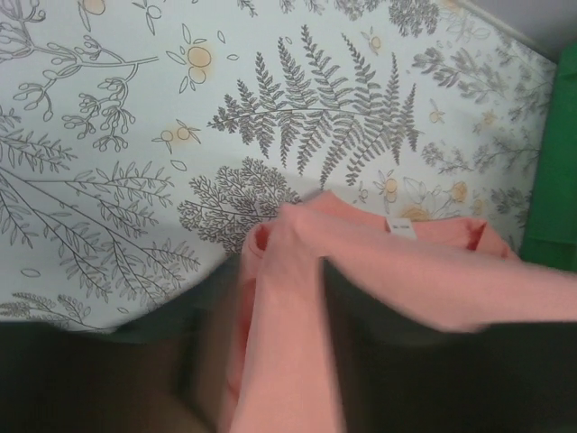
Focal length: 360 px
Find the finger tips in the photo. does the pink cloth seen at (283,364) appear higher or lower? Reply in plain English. In the photo, the pink cloth seen at (283,364) appears lower than the finger tips.
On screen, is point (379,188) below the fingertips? No.
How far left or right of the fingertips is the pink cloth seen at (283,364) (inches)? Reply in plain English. My estimate is 0.1 inches right.
